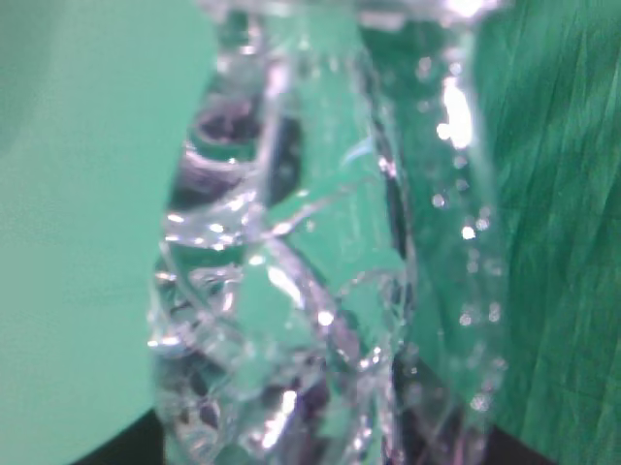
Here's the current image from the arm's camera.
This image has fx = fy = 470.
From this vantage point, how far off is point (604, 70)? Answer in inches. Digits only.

13.9

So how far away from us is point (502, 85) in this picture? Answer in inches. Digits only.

14.9

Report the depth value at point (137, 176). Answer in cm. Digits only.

24.5

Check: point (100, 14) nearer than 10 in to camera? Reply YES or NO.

YES

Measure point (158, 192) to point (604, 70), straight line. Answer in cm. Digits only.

32.7

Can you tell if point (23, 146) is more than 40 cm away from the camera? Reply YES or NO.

NO

